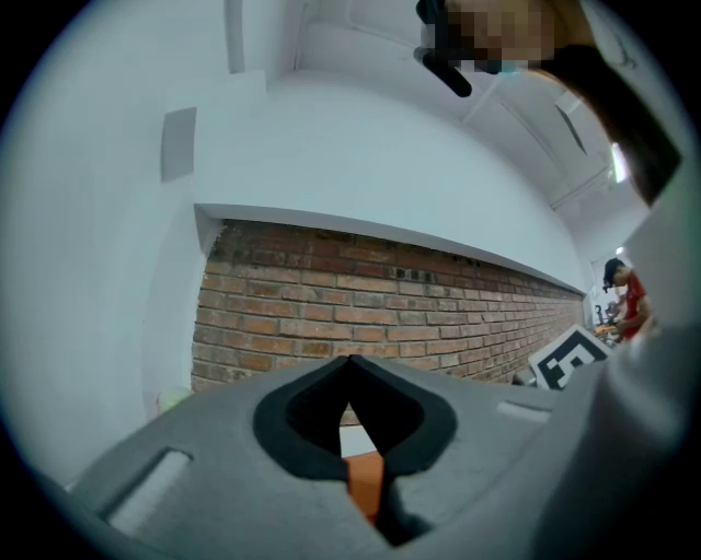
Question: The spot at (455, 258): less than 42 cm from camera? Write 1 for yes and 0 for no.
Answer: 0

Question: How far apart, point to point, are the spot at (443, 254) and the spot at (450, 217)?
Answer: Around 18.7 cm.

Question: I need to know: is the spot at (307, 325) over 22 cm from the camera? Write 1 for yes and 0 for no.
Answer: 1

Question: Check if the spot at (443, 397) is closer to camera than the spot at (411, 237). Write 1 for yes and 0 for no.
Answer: 1

